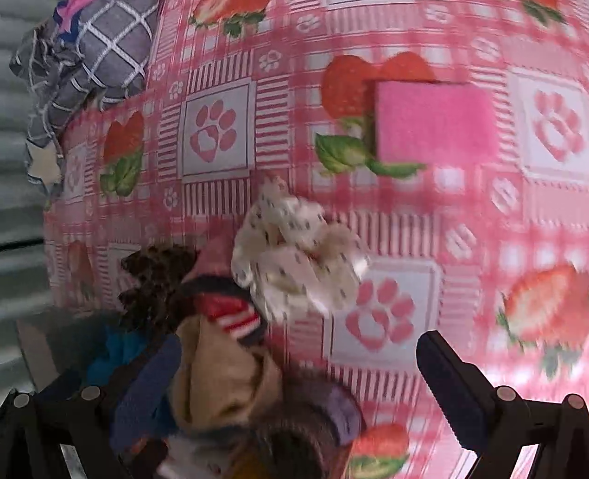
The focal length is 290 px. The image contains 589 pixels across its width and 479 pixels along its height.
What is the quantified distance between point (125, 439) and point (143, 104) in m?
0.272

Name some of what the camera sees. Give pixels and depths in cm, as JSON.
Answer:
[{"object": "pink sponge", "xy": [434, 124], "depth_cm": 12.7}, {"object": "beige sock", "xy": [221, 374], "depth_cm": 14.0}, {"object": "white dotted scrunchie", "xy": [300, 258], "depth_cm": 13.5}]

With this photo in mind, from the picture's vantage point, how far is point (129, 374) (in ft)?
0.242

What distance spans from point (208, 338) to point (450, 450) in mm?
201

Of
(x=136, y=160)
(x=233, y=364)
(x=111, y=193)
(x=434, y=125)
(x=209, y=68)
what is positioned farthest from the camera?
(x=111, y=193)

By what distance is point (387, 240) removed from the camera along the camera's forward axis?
16.2cm

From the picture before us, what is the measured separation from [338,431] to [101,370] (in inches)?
8.12

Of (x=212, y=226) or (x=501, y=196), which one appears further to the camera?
(x=212, y=226)

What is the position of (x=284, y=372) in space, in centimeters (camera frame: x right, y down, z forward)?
(-0.8, 9.9, 19.6)

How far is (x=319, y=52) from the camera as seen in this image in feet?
0.535

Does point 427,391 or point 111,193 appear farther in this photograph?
point 111,193

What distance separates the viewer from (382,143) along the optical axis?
139 millimetres

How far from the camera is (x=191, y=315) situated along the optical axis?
0.163 metres

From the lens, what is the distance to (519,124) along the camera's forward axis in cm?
12.2

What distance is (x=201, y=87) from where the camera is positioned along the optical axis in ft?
0.657

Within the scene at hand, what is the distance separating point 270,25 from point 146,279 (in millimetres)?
216

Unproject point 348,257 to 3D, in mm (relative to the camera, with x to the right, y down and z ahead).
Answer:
(30, 10, 155)

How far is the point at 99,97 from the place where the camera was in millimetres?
250
